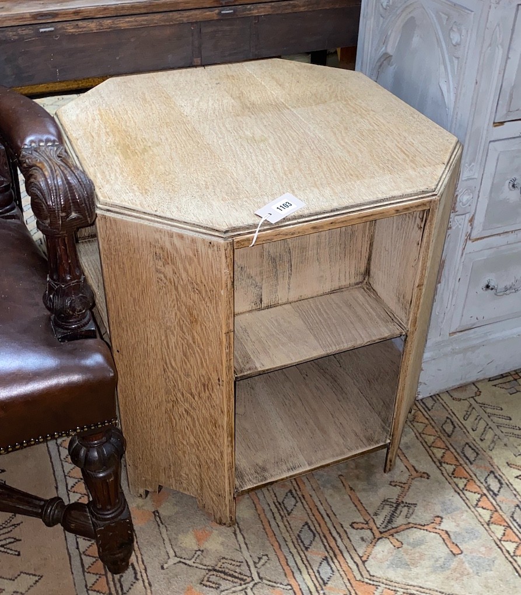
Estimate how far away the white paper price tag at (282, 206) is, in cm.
106.2
